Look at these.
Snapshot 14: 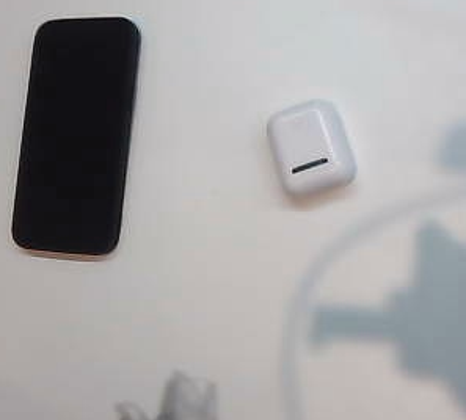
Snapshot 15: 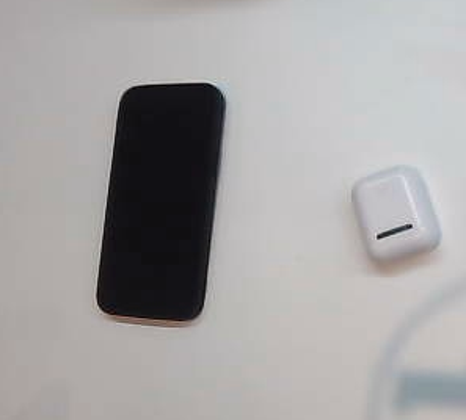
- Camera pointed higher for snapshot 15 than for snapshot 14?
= yes
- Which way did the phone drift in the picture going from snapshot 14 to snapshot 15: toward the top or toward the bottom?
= toward the bottom
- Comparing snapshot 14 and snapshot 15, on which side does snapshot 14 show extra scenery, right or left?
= right
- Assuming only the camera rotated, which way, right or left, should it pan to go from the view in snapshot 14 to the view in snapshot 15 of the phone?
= left
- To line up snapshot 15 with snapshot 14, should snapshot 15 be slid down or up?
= up
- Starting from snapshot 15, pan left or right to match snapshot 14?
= right
